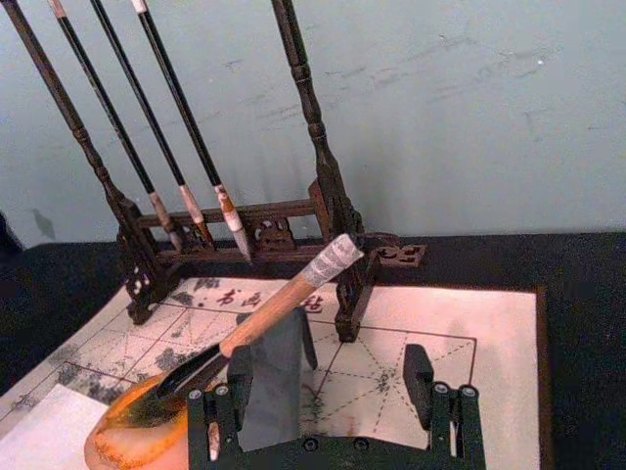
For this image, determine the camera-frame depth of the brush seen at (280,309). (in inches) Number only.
8
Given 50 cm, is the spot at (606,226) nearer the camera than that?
Yes
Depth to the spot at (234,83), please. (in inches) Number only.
16
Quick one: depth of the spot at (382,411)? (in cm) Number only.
25
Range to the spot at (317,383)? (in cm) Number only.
29
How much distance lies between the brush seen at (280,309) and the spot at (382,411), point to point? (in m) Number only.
0.10
